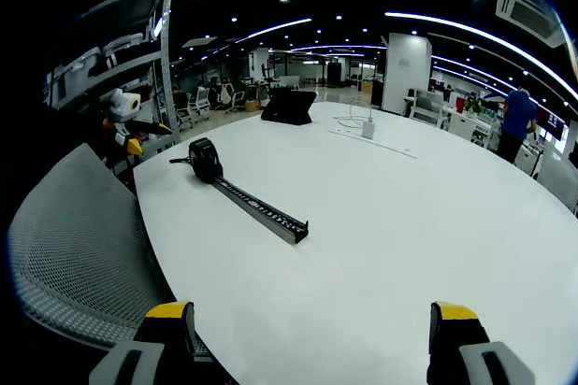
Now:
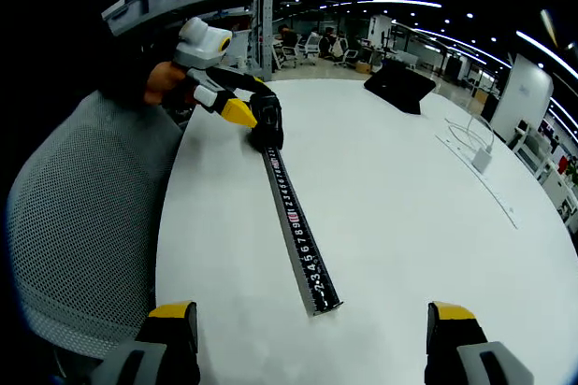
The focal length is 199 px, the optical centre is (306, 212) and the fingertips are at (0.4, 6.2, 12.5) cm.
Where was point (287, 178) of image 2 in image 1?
[238, 189]
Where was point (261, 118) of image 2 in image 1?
[204, 155]
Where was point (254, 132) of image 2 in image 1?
[199, 169]
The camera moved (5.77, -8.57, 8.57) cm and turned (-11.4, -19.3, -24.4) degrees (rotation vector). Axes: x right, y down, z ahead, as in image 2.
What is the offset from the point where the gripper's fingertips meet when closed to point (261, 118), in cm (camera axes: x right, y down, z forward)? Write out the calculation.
In image 1: (204, 155)
Lens distortion: too large to triangulate
Estimated depth ≈ 26.2 cm
Right of the camera ≈ -6.5 cm
Down from the camera ≈ -13.8 cm
Offset = (right, down, depth) − fingertips = (-6.5, -13.8, 26.2) − (0.4, 6.2, 12.5) = (-6.9, -20.0, 13.7) cm
Between the fingers? no
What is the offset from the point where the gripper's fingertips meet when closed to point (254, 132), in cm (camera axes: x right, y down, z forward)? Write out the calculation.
In image 1: (199, 169)
Lens distortion: too large to triangulate
Estimated depth ≈ 28.1 cm
Right of the camera ≈ -7.9 cm
Down from the camera ≈ -12.4 cm
Offset = (right, down, depth) − fingertips = (-7.9, -12.4, 28.1) − (0.4, 6.2, 12.5) = (-8.3, -18.6, 15.6) cm
Between the fingers? no
